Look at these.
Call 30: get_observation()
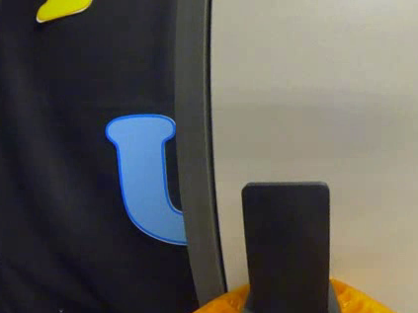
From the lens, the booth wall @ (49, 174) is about 28.2 inches away.
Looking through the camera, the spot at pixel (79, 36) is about 25.9 inches away.
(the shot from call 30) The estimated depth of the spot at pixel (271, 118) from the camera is 5.0 inches.
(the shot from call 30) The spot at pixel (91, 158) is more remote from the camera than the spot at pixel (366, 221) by 22.1 inches.
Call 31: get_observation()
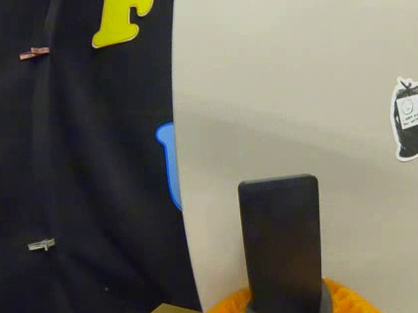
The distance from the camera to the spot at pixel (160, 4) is 31.4 inches.
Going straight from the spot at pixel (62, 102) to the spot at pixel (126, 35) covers 12.4 inches.
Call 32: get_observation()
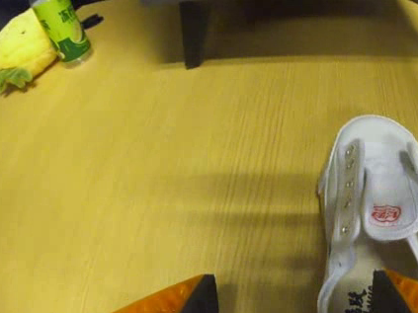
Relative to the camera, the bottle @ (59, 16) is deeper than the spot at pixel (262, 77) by 2.5 inches.
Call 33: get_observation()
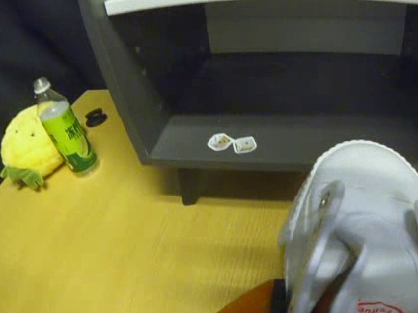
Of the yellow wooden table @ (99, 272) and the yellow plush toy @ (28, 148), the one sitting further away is the yellow plush toy.
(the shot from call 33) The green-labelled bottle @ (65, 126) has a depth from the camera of 19.9 inches.
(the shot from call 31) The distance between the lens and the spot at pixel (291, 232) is 4.1 inches.
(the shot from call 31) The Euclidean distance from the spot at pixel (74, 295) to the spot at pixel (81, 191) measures 16.4 inches.
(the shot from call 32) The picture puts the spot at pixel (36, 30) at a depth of 18.0 inches.
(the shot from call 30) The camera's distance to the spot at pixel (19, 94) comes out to 28.0 inches.
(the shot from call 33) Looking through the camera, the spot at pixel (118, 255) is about 17.0 inches away.
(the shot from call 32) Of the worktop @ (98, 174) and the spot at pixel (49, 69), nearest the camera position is the worktop @ (98, 174).
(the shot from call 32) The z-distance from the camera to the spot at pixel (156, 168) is 12.5 inches.
